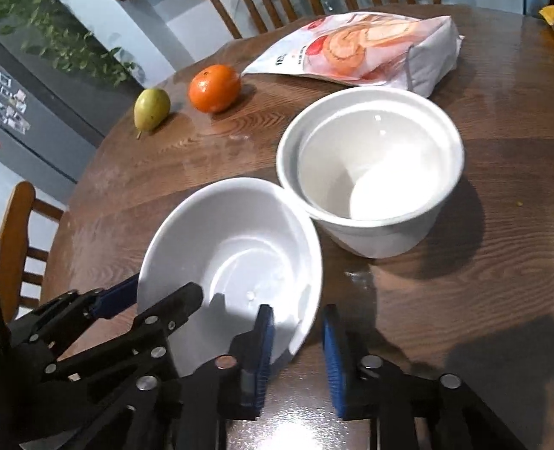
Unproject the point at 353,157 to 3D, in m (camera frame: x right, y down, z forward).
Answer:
(0.044, -0.040, 0.146)

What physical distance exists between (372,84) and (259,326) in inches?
7.30

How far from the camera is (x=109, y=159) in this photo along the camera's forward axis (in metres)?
0.401

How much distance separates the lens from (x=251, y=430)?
12.6cm

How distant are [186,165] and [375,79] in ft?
0.655

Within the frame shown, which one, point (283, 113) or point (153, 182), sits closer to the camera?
point (283, 113)

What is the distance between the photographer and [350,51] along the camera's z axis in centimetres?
17.2

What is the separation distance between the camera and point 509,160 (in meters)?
0.129

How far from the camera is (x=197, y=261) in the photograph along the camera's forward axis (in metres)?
0.172

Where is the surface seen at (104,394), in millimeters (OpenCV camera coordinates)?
(-70, 64, 70)

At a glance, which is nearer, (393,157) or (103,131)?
(393,157)

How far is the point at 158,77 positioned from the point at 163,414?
143.2 centimetres

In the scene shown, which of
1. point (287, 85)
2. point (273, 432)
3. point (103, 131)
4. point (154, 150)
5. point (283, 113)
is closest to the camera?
point (273, 432)

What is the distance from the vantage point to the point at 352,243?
0.398ft

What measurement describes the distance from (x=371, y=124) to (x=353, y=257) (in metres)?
0.078

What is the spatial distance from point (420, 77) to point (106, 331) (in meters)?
0.365

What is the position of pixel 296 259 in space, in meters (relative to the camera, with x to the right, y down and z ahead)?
(0.011, 0.020, 0.149)

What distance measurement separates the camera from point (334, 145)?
0.457 ft

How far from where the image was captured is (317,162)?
0.452ft

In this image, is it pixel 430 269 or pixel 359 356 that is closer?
pixel 359 356

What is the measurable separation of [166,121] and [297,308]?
33.5 cm

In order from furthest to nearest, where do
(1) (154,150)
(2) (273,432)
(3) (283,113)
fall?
(1) (154,150) > (3) (283,113) > (2) (273,432)

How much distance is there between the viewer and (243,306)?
0.531 feet
